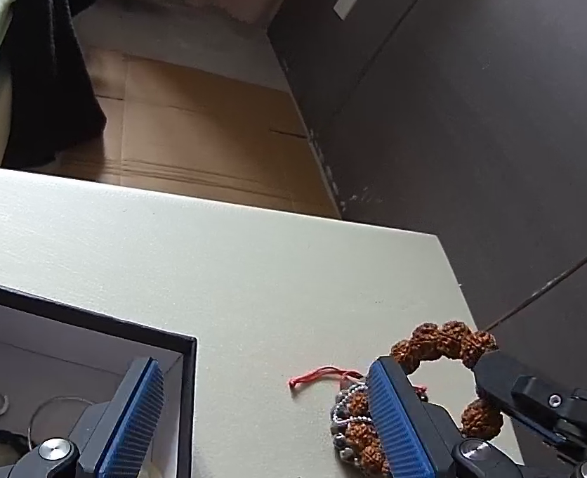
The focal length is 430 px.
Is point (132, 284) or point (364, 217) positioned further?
point (364, 217)

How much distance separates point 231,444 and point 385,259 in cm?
20.9

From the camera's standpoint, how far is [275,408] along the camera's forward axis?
0.233 m

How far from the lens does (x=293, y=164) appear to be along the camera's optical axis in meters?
1.150

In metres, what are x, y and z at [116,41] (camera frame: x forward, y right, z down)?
(1.125, -0.522, -0.599)

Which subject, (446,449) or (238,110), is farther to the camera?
(238,110)

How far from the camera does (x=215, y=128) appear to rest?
1.084m

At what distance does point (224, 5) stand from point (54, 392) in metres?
1.559

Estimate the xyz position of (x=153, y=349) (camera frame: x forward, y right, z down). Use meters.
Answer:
(0.170, -0.058, 0.046)

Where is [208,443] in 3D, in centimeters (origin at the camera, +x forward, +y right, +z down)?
(20.1, -4.3, 10.5)

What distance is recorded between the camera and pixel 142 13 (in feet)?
4.191

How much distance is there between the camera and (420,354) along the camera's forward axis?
0.653 feet

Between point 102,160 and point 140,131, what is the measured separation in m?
0.145

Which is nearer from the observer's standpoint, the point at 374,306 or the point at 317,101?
the point at 374,306

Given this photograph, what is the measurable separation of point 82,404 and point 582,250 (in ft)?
2.240

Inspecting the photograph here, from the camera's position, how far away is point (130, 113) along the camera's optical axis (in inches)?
38.14

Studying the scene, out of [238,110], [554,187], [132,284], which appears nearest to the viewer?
[132,284]

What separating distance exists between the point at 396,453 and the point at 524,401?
9.0 cm

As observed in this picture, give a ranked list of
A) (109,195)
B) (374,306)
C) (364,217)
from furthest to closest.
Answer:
1. (364,217)
2. (374,306)
3. (109,195)

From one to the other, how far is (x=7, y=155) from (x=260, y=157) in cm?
62.9

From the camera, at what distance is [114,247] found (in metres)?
0.241

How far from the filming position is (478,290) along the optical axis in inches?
29.02

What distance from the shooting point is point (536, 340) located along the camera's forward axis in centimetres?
62.0
